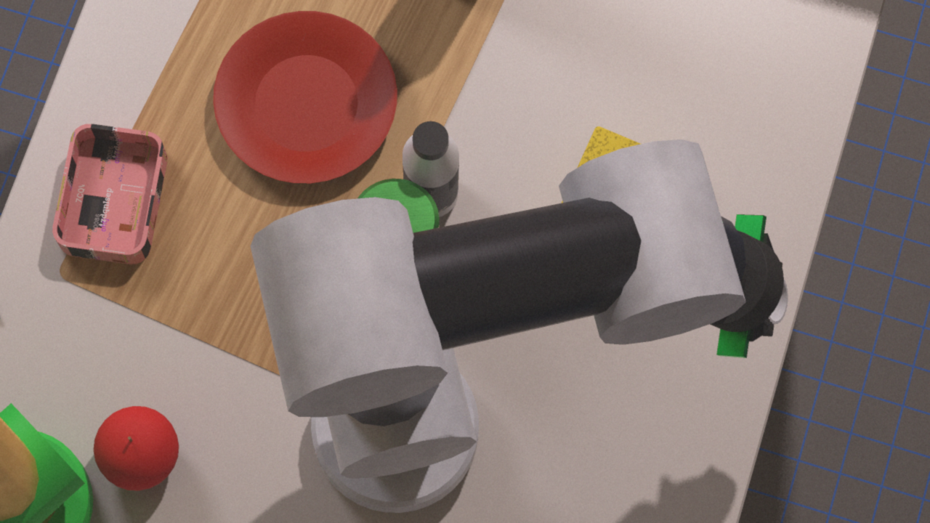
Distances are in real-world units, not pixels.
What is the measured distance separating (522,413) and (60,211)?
43.8 centimetres

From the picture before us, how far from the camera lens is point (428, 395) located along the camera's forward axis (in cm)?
163.7

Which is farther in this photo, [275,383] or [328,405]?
[275,383]

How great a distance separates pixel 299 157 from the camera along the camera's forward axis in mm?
1935

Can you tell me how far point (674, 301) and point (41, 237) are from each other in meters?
0.661

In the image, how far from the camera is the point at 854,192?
115.00 inches

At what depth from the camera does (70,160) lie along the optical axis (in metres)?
1.908

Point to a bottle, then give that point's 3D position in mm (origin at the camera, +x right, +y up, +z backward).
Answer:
(433, 163), at (-26, 81, -1812)

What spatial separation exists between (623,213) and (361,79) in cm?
48.9

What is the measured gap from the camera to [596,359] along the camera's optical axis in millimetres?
1896

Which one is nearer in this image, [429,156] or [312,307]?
[312,307]

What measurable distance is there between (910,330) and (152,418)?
134.8 cm

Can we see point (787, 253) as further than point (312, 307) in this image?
Yes

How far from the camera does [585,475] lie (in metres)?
1.867

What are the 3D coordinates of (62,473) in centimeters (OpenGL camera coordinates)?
(-32.0, -16.9, -173.7)

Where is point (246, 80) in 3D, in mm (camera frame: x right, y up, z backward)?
(-195, 162, -1952)

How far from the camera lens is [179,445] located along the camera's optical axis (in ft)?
6.040

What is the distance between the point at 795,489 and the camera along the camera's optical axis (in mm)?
2808
